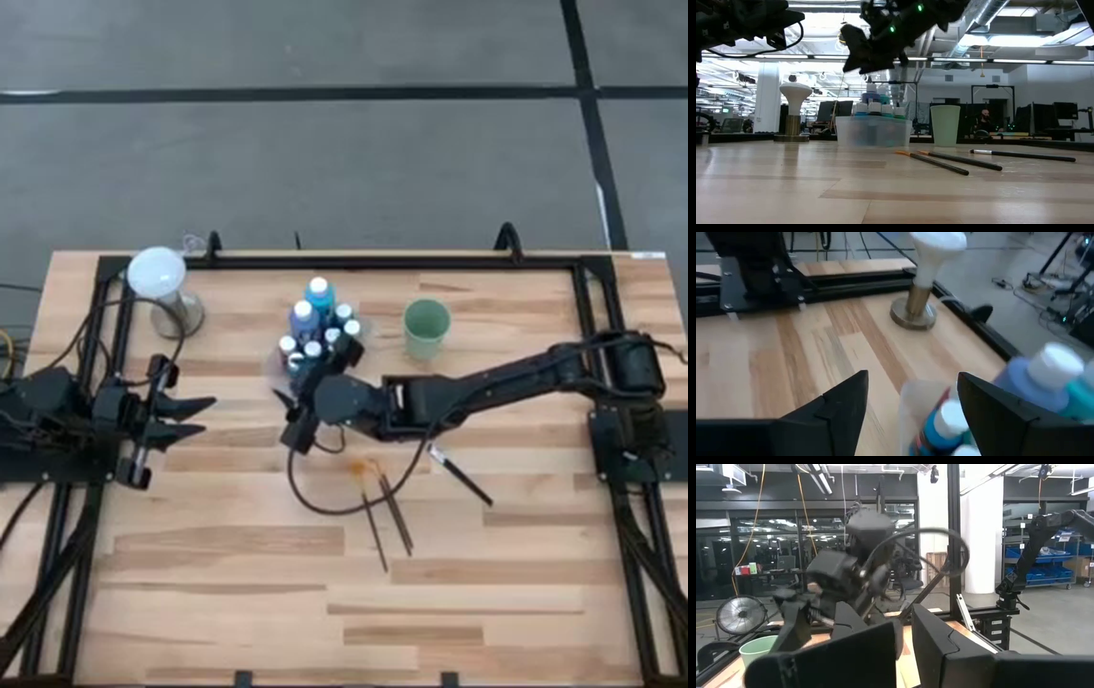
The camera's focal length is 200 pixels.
- Current distance from fingertips to the blue bottle at pixel (1044,378)?
- approx 11.0 cm
